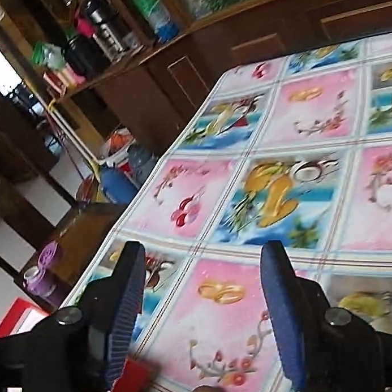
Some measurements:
Camera-wise, the spot at 207,272 or the spot at 199,332, which is closer?
That would be the spot at 199,332.

Distance of the spot at 260,321 from the lens, in centimeters? No need to be exact.
Roughly 28 centimetres from the viewpoint.

depth check: the spot at 201,273 vs the spot at 293,41, which is farther
The spot at 293,41 is further away.

